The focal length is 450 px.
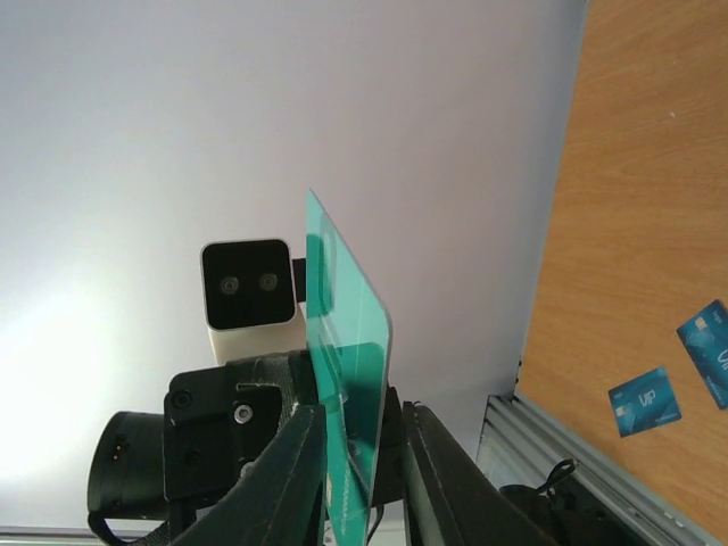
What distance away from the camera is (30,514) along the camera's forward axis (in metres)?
0.67

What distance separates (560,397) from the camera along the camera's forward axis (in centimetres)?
60.6

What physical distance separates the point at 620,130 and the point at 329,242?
59.5cm

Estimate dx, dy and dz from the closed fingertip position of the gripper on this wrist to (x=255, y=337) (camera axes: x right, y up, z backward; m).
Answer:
(-0.049, 0.003, -0.111)

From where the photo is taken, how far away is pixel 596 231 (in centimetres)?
57.8

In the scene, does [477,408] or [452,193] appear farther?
[477,408]

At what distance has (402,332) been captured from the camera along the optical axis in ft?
2.48

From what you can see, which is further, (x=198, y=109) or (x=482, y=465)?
(x=482, y=465)

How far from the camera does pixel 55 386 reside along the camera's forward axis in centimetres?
65.6

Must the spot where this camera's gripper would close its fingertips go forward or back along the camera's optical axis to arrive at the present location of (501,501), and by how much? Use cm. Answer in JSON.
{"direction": "back", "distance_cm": 3.8}

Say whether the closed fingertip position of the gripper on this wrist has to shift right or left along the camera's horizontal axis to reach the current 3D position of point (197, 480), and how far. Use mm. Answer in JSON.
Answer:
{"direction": "left", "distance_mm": 65}

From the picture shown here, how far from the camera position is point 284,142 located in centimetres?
67.9

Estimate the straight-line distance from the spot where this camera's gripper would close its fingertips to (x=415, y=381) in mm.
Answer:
699

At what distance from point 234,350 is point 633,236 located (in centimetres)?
49.3

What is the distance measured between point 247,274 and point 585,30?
2.284 feet

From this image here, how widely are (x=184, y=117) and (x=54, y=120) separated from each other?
0.569 ft

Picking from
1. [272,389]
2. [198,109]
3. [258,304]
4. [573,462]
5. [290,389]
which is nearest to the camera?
[290,389]

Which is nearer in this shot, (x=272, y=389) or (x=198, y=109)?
(x=272, y=389)

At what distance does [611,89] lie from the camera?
586 mm

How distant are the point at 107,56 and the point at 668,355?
2.572 ft

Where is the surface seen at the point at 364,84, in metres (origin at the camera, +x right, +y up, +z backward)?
(0.006, 0.288, -0.694)

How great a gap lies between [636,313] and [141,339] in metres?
0.67

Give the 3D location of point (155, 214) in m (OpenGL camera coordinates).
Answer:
(-0.302, 0.081, -0.655)

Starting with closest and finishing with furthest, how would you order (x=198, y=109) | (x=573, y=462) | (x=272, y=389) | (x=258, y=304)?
(x=272, y=389) → (x=258, y=304) → (x=573, y=462) → (x=198, y=109)

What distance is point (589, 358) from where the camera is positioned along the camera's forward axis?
55.9 centimetres

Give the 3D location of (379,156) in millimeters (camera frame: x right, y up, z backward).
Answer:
(30, 180, -712)

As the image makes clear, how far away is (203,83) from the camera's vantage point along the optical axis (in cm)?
64.4
